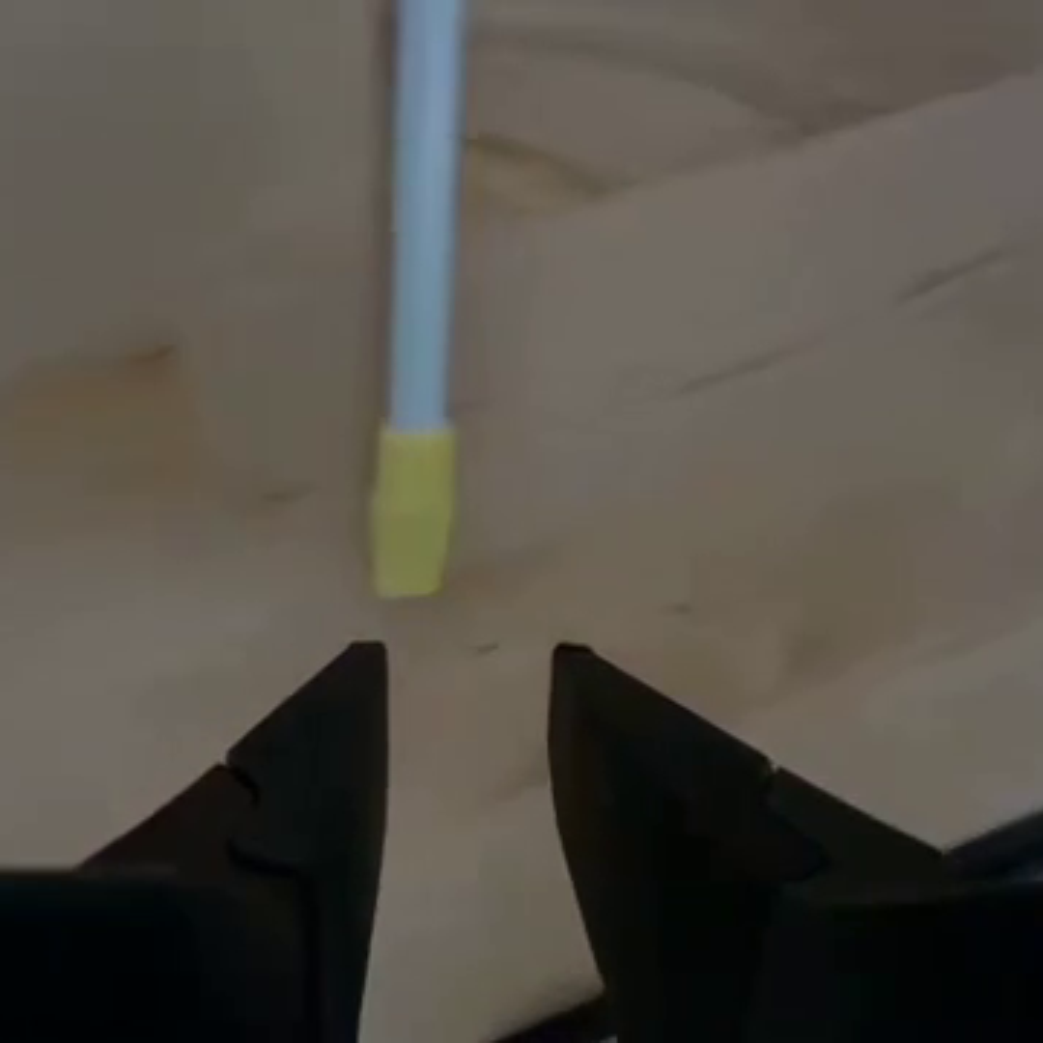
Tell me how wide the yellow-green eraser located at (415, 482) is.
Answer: 1.2 cm
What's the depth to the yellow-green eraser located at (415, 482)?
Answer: 13.6 cm
